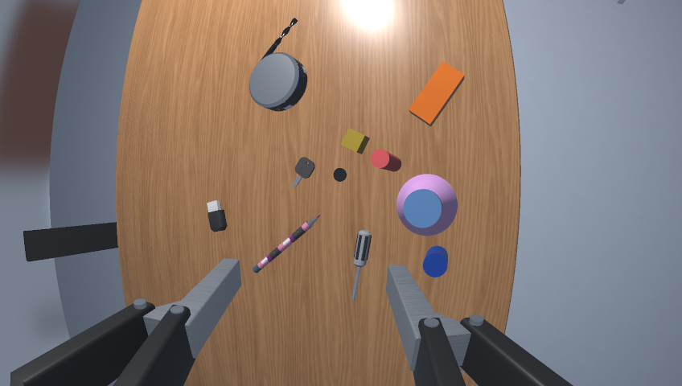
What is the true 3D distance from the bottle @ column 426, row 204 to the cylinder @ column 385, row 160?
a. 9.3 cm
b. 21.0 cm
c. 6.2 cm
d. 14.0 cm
a
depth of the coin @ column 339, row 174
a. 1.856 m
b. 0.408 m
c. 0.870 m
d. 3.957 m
b
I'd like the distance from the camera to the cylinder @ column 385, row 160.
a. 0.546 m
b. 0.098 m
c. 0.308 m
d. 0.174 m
c
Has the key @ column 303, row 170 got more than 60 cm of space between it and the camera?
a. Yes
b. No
b
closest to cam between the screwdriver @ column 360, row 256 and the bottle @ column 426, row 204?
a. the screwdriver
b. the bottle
b
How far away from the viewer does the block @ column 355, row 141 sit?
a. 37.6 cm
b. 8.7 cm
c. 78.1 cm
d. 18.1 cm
a
